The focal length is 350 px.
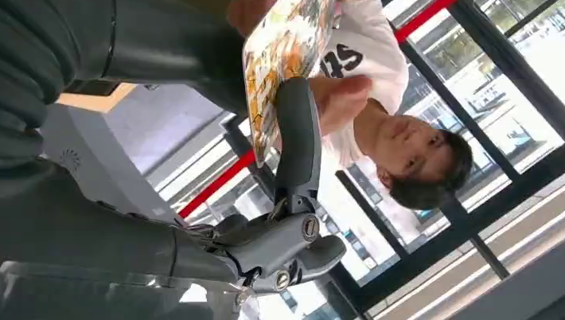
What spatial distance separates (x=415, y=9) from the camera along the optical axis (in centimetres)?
303.8

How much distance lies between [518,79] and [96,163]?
3.22m

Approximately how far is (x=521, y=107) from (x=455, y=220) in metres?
1.13

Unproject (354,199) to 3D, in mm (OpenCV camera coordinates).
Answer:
(662, 362, 3180)

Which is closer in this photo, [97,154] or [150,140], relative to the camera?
[97,154]

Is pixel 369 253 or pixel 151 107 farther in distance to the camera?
pixel 369 253

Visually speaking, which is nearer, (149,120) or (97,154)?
(97,154)

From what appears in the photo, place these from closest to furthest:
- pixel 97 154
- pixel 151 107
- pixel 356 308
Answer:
pixel 97 154, pixel 151 107, pixel 356 308

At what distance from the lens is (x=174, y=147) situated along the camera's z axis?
10.650 feet

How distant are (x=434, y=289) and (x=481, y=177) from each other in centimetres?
109.2

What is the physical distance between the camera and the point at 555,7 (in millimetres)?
2860

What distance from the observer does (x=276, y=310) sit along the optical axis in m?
3.44

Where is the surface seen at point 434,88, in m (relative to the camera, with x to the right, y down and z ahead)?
(1.367, -0.645, 3.087)

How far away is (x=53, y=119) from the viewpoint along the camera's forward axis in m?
1.26

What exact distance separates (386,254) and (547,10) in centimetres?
251.2

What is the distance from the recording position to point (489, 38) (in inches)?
114.62

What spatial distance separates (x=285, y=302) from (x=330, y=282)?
50.7cm

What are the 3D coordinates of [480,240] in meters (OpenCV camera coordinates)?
(1.720, 0.703, 2.978)

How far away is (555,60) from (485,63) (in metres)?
0.54

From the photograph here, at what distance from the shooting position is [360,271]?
3.20 m

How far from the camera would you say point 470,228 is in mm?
2995

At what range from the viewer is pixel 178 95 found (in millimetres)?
2512

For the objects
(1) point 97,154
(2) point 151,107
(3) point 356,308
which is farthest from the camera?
(3) point 356,308
